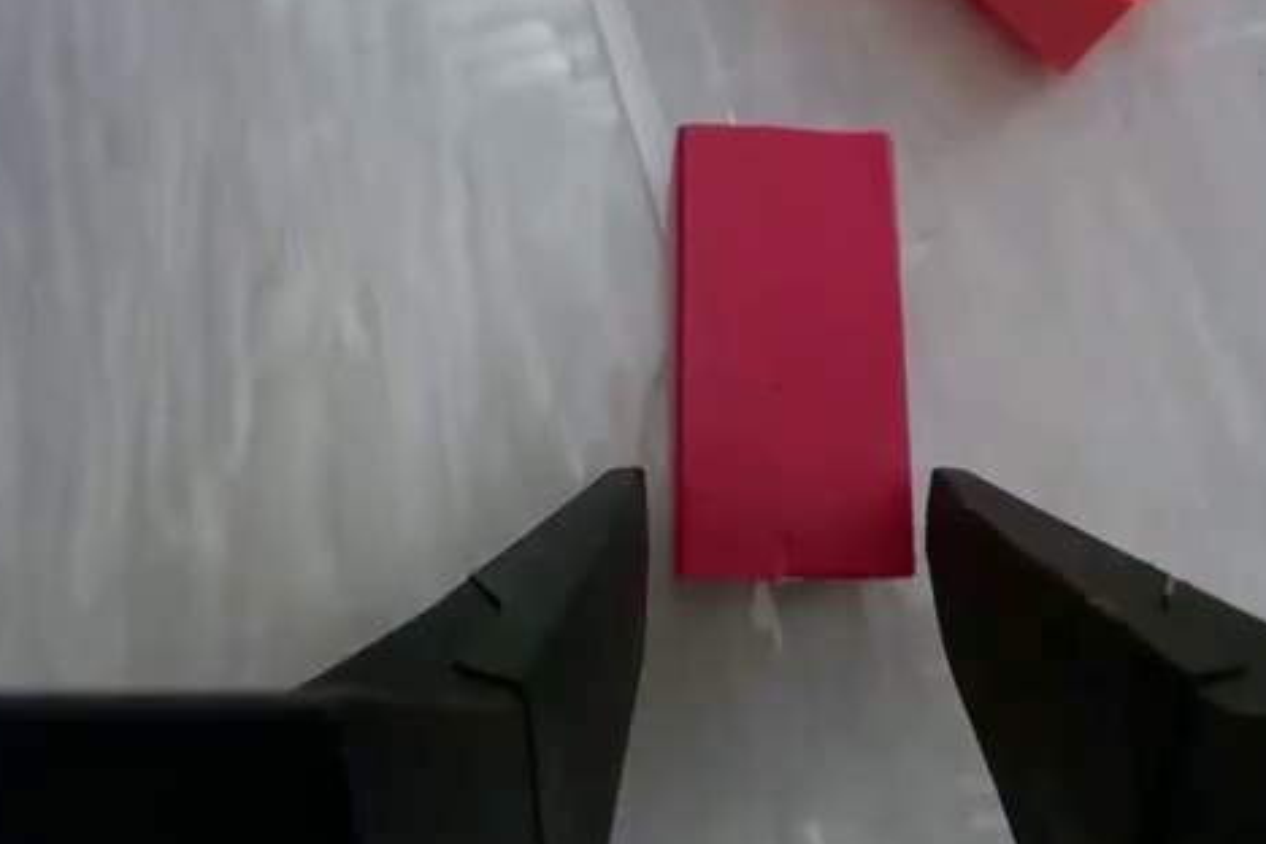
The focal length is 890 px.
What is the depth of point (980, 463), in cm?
12.9
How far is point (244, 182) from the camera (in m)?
0.130
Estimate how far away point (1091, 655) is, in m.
0.070
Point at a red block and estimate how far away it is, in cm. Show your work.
Location: (793, 444)
Opposite edges: (793, 131), (793, 574)
Size in the image = 574 - 131 = 443 px
True size ≈ 5.8 cm
Depth = focal length × true size / size in the image = 890 × 5.8 / 443 = 11.7 cm
